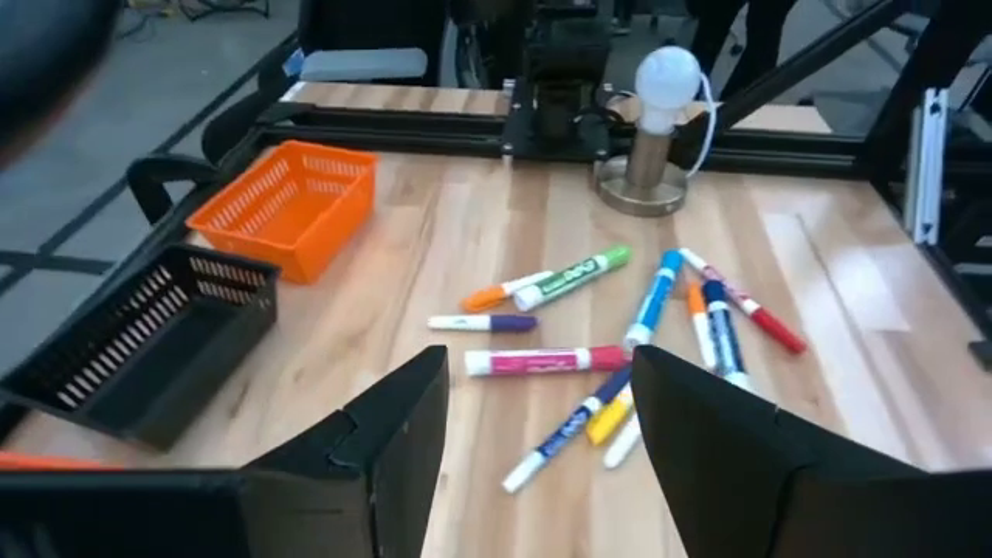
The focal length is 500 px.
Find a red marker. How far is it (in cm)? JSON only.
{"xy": [760, 315], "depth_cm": 40.8}
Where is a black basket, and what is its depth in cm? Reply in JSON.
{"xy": [129, 371], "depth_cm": 38.1}
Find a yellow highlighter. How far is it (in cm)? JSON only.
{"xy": [608, 419], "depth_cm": 34.3}
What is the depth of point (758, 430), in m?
0.07
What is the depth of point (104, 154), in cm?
229.1
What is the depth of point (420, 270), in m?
0.46
